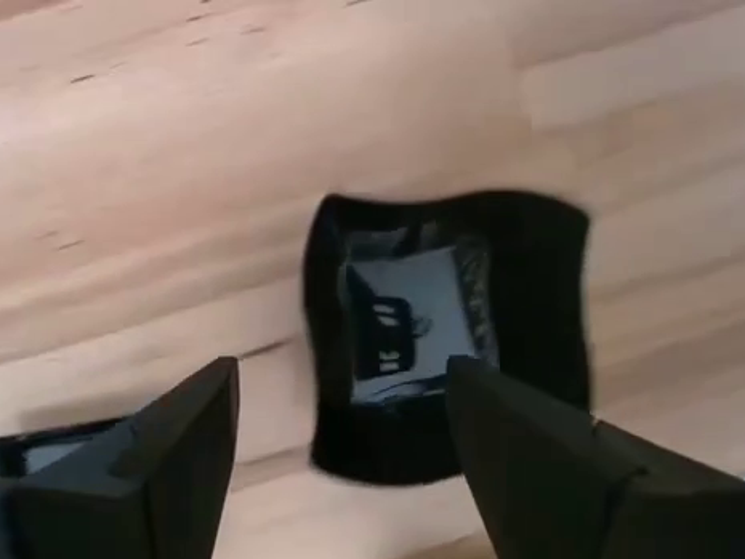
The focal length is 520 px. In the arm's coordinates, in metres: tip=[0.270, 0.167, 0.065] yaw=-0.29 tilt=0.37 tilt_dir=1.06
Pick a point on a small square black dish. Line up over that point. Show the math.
Small square black dish: at (447, 338)
Where the gripper would land: (309, 350)
Error right in the picture: about 0.050 m
Error up in the picture: about 0.004 m
Picture right, in the arm's axes = (cos(yaw), sin(yaw)) = (cos(-0.29), sin(-0.29)) = (0.958, -0.286)
Picture up, in the arm's axes = (-sin(yaw), cos(yaw)) = (0.286, 0.958)
Move = error right * picture right + error up * picture up = 0.050 * (0.958, -0.286) + 0.004 * (0.286, 0.958) = (0.049, -0.010) m
New position = tip + move = (0.270, 0.167) + (0.049, -0.010) = (0.319, 0.157) m
Distance to move = sqrt(0.049^2 + (-0.010)^2) = 0.050 m
Lined up already (within 0.02 m)? 0.050 >= 0.02, so no
